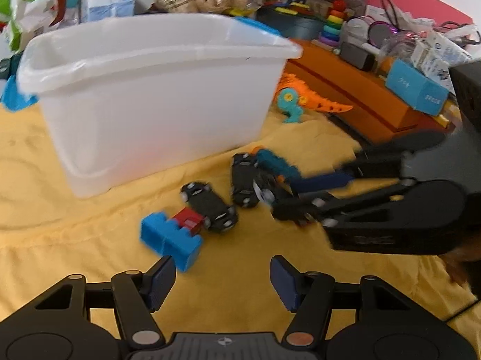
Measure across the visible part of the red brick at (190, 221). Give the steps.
Physical size ≈ 2.2 cm
Edges: (178, 212), (200, 228)
Apparent size = √((200 - 178)² + (228 - 212)²) = 27 px
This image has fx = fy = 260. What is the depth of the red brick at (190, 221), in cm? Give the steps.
Depth = focal length × physical size / apparent size = 260 × 2.2 / 27 = 21.2 cm
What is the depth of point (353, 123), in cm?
41.9
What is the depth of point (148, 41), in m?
0.280
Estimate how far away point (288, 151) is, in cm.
30.7
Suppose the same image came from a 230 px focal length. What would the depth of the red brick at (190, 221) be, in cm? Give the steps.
Depth = focal length × physical size / apparent size = 230 × 2.2 / 27 = 18.7 cm
